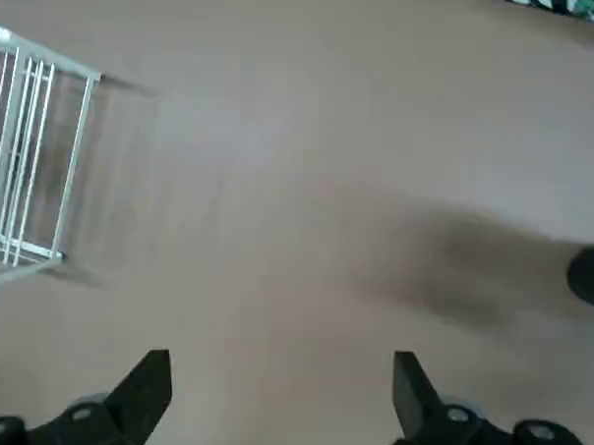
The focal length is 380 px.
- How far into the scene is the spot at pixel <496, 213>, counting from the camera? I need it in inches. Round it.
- 23 inches
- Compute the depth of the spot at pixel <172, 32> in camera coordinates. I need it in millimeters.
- 588 millimeters
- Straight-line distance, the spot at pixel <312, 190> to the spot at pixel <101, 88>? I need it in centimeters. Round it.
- 37 centimeters
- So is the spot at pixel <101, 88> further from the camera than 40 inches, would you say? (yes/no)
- no
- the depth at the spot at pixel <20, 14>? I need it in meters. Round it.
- 0.60 meters
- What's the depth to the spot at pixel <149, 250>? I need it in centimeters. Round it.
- 63 centimeters
